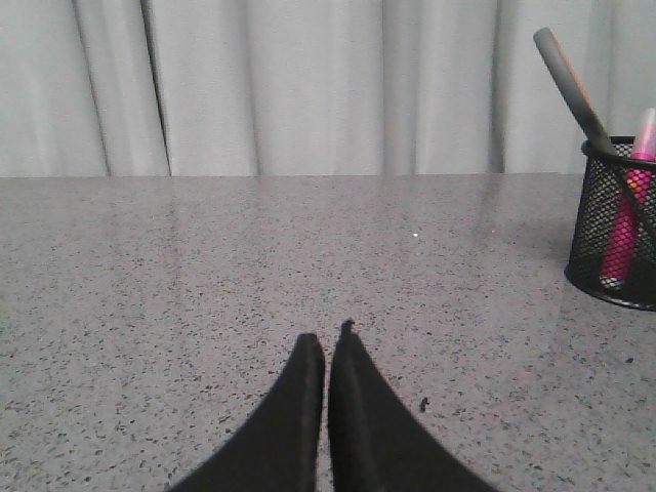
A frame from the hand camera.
Q: What's the as-the-crow-flies distance from the spot at [169, 134] to the spot at [173, 439], in metres? Roughly is fine.
A: Straight-line distance, the spot at [169, 134] to the spot at [173, 439]: 0.45 meters.
Q: Depth of the spot at [169, 134] from the viewer, in metres? Roughly is fine.
A: The spot at [169, 134] is at a depth of 0.60 meters.
Q: Measure the straight-line distance from the spot at [328, 442] to the spot at [236, 426]. (Unit: metres) Roughly is fine.
A: A string stretched from the spot at [328, 442] to the spot at [236, 426] would measure 0.14 meters.
Q: how far away is the spot at [328, 442] from the camera in this shot
(Unit: metres) Roughly is fine.
A: The image puts the spot at [328, 442] at a depth of 0.10 meters.
Q: What distance is the spot at [269, 339] from the camera at, in metres? Roughly is fine.
A: The camera sees the spot at [269, 339] at a depth of 0.29 meters.
